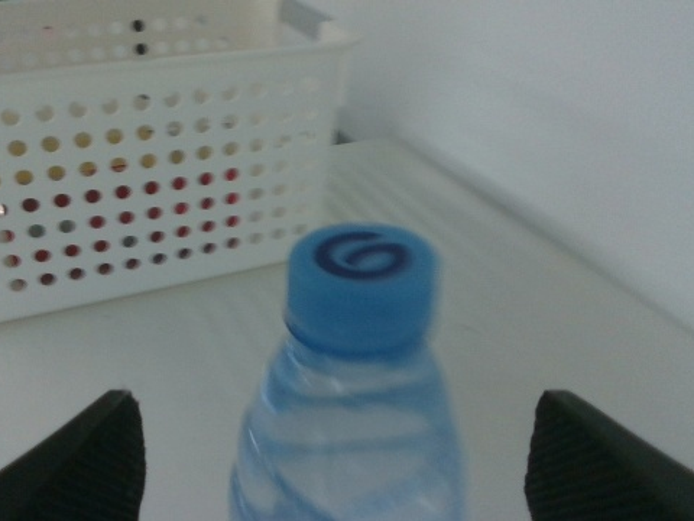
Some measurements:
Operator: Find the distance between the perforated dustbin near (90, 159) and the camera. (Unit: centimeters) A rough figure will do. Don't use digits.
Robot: thirty-two centimetres
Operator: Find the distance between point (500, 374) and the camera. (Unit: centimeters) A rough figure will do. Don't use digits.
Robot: thirty-seven centimetres
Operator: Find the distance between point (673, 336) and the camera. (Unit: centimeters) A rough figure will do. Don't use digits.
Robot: forty-one centimetres
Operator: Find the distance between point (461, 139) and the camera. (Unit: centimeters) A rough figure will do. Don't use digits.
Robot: fifty-five centimetres
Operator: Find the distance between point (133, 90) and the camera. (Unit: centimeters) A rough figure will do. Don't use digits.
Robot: thirty-one centimetres
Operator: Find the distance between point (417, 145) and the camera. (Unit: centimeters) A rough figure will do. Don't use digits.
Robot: sixty-one centimetres
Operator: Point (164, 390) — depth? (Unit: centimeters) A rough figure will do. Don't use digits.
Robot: thirty-four centimetres
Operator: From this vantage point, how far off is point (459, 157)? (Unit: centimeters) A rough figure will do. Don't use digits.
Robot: fifty-six centimetres
